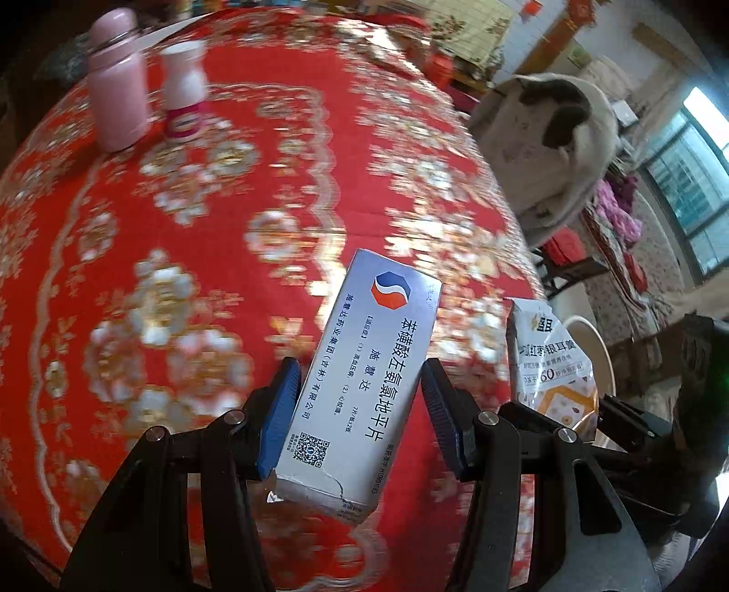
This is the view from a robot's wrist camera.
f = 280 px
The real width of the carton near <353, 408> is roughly 4 cm.
